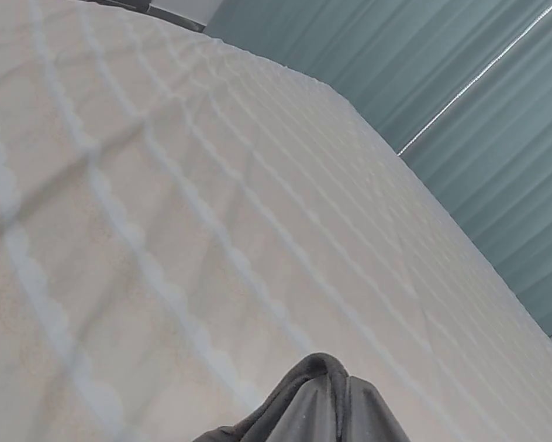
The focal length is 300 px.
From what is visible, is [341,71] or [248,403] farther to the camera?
[341,71]

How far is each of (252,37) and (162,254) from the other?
2020 millimetres

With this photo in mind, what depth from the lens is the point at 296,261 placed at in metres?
0.314

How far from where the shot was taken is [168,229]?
0.245 m

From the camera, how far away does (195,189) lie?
11.58 inches

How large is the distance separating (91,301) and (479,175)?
1.569 m

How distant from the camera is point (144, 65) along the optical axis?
1.268ft

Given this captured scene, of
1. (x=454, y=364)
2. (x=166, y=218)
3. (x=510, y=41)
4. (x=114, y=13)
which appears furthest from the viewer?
(x=510, y=41)

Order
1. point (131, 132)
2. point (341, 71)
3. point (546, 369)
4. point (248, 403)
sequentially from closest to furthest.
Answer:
1. point (248, 403)
2. point (131, 132)
3. point (546, 369)
4. point (341, 71)

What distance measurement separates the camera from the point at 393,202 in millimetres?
665

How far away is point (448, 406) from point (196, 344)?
0.300m

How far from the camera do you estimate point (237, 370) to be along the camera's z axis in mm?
198

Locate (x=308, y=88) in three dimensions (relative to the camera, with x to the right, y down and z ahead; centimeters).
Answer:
(9.2, -42.1, 91.7)

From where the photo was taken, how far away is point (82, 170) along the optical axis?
22.6 cm

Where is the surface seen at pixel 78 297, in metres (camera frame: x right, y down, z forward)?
(-0.121, 0.045, 0.170)

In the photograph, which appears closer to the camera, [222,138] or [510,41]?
[222,138]

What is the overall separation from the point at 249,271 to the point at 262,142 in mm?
245

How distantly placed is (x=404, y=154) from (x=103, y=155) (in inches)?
58.31

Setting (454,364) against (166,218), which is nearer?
(166,218)

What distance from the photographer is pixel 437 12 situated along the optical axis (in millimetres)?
1191

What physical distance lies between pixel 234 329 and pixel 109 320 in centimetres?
8.6

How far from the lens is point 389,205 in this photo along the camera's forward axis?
626 mm

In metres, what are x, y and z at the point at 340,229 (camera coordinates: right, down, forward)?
(0.089, 0.012, 0.416)
